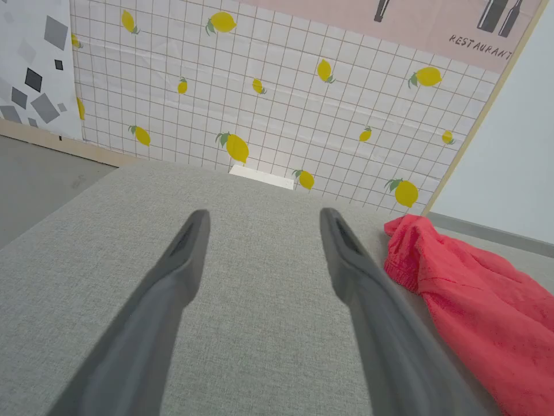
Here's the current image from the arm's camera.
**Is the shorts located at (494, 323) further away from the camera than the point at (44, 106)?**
no

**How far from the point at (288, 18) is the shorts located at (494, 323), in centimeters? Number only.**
74.8

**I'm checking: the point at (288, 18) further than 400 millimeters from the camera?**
yes

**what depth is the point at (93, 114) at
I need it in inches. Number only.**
34.2

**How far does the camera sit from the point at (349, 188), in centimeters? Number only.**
92.9

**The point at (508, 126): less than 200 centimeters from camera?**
yes

